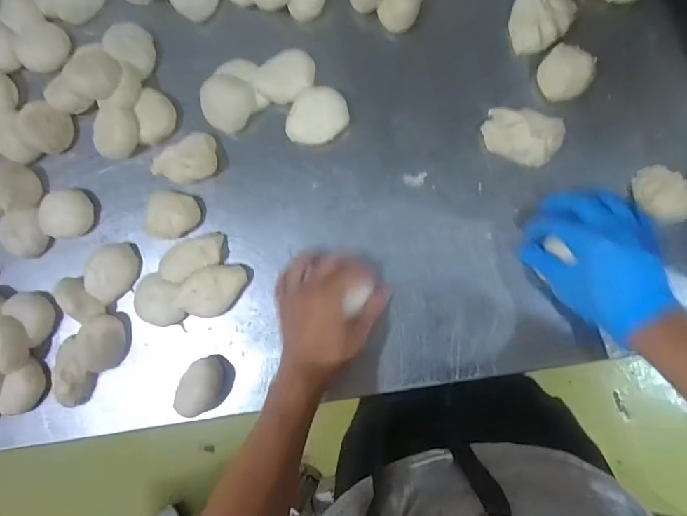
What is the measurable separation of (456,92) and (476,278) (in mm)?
198

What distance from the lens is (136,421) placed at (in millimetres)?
532

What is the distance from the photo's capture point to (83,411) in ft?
1.66

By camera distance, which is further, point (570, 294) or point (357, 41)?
point (357, 41)

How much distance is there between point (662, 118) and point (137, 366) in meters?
0.64

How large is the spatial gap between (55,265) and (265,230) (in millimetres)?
253

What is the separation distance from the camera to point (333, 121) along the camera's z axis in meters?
0.47

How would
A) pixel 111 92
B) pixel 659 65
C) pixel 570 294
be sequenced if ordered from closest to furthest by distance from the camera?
1. pixel 570 294
2. pixel 659 65
3. pixel 111 92

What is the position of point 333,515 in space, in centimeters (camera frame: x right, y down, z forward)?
(-1.0, 26.1, 44.4)

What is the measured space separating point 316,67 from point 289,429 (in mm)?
382

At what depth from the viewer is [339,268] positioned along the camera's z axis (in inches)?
16.84

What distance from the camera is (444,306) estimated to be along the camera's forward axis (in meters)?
0.45

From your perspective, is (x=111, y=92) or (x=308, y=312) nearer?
(x=308, y=312)

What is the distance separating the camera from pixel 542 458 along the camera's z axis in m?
0.43

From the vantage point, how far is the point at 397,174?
1.538 feet

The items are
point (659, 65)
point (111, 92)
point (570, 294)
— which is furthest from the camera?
point (111, 92)

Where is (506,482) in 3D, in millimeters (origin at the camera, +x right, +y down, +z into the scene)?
(144, 198, 387)

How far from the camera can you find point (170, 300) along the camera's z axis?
476 millimetres

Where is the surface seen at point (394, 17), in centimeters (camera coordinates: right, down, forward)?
(5.4, -25.6, 46.6)

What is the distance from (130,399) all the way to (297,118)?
1.256ft

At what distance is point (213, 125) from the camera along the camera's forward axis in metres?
0.50

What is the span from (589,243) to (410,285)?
6.69 inches

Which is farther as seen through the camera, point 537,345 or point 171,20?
point 171,20
